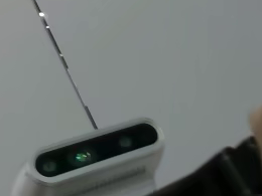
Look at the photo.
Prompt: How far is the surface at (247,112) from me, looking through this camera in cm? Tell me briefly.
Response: The distance between the lens and the surface at (247,112) is 74.3cm.

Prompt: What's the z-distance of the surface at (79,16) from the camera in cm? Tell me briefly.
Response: In camera coordinates, the surface at (79,16) has a depth of 73.6cm.

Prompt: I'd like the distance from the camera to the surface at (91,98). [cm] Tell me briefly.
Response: In this image, the depth of the surface at (91,98) is roughly 73.3cm.

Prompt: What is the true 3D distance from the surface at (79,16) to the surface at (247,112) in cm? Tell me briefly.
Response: The surface at (247,112) lies at a distance from the surface at (79,16) of about 23.5cm.

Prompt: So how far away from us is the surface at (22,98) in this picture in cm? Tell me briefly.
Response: The surface at (22,98) is at a depth of 72.8cm.

